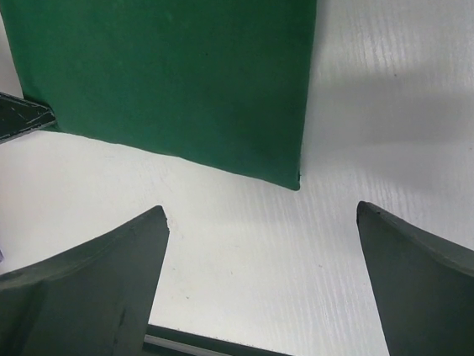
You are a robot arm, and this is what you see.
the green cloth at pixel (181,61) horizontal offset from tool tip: left 5.0 cm
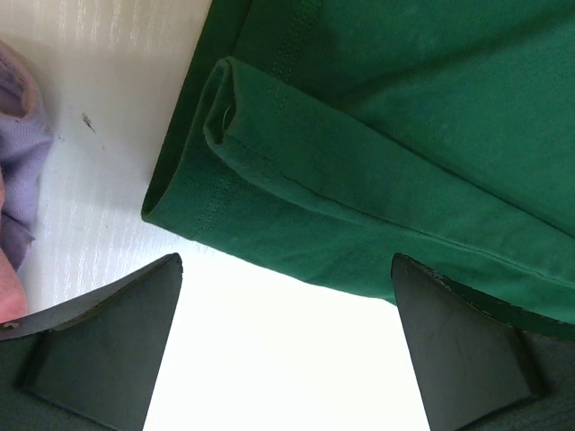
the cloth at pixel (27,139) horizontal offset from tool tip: left 9.2 cm
